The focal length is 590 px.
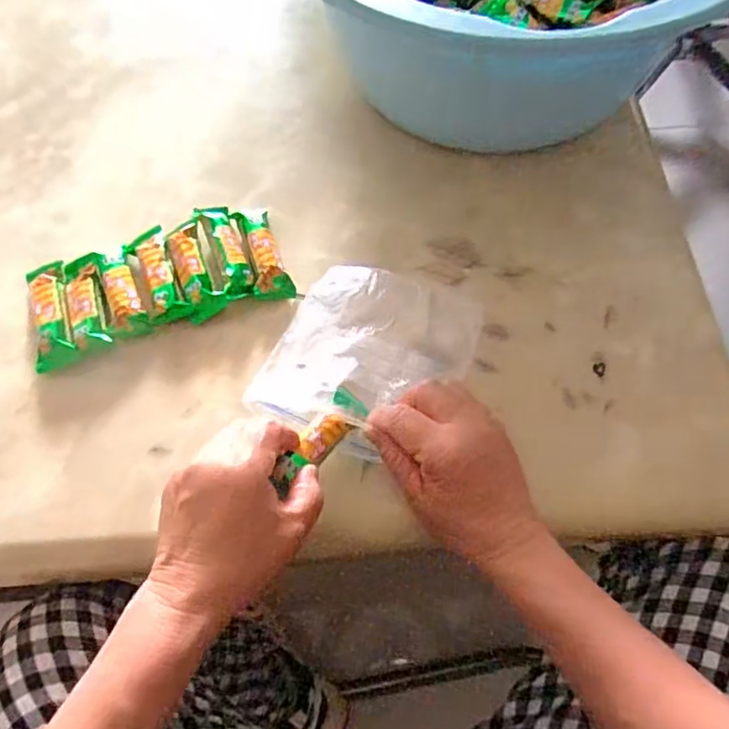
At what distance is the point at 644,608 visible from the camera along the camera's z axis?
43.0 centimetres

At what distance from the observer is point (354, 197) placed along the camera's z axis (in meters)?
0.514

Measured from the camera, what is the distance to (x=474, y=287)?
45.8 cm

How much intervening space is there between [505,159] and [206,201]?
270 millimetres

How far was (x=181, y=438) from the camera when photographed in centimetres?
41.8

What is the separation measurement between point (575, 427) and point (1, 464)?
0.406 meters

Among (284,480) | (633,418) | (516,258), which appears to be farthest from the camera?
(516,258)

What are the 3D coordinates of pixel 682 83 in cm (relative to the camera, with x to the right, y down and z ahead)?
(58.7, -51.9, 108.1)

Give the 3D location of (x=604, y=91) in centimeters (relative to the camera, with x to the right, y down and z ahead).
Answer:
(20.4, -23.2, 49.7)

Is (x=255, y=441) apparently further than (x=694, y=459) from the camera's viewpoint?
No

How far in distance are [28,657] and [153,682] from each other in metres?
0.161

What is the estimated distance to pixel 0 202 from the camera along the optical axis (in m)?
0.512

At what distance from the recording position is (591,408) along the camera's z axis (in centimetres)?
41.8

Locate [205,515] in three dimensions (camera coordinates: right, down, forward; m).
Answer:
(-0.084, 0.079, 0.309)

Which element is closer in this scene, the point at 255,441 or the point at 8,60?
the point at 255,441

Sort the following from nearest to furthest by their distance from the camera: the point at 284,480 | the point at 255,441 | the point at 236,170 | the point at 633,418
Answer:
the point at 255,441, the point at 284,480, the point at 633,418, the point at 236,170

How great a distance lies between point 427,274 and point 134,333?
228 millimetres

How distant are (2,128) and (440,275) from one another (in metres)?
0.436

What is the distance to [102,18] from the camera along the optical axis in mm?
634

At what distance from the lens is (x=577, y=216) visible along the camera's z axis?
49.4 centimetres

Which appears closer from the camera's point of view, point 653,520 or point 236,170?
point 653,520

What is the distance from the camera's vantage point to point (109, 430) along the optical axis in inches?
16.54

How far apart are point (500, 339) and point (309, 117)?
0.280m
